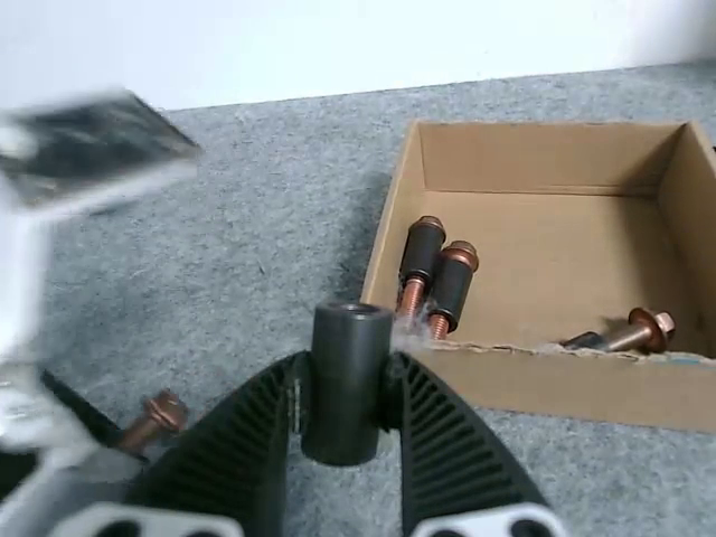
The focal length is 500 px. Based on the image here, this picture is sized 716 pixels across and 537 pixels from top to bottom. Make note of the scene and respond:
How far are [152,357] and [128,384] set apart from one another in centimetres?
1.7

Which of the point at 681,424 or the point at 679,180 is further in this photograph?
the point at 679,180

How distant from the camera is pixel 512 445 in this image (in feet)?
0.657

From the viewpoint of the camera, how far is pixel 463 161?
30.1cm

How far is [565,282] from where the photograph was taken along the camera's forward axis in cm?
25.7

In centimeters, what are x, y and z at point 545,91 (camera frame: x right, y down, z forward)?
(14.1, -14.3, 40.7)

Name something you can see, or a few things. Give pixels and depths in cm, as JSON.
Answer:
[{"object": "upright black sleeve", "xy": [346, 393], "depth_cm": 11.7}]

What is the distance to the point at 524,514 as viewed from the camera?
0.240 feet

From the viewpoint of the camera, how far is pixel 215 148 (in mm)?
392

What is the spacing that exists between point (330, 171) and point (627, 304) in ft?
0.674

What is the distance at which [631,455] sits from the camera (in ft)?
0.633

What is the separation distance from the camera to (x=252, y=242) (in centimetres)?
30.6

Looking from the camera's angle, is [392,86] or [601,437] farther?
[392,86]

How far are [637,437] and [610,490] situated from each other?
26 mm

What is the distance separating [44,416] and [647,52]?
476mm

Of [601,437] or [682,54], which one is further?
[682,54]

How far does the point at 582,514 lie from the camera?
180 millimetres

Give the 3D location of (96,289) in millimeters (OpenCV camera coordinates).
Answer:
(-156, 11, 288)
